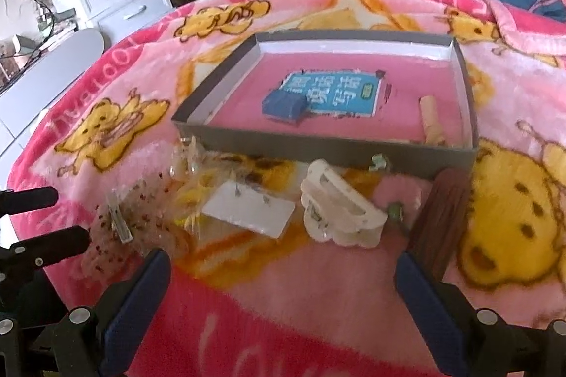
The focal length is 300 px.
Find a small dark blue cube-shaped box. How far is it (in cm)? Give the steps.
Pixel: (281, 105)
Endpoints: (263, 100), (306, 111)
Size in the image = sqrt((306 - 263)**2 + (111 - 100)**2) = 44 px
Physical size ~ 4.8 cm
Distance = focal length * physical size / size in the image = 300 * 4.8 / 44 = 32.7 cm
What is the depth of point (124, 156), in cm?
34.7
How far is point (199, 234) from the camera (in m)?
0.237
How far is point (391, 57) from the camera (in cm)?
37.9
